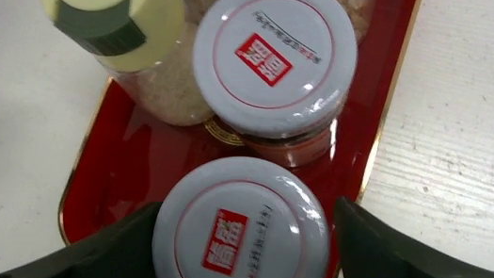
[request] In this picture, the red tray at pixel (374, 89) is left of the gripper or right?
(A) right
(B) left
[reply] A
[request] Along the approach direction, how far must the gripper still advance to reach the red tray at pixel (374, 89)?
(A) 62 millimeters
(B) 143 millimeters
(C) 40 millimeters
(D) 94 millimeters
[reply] D
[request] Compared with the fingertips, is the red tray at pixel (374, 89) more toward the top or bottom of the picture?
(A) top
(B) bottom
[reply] A
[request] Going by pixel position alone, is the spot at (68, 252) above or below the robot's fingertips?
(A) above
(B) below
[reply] B
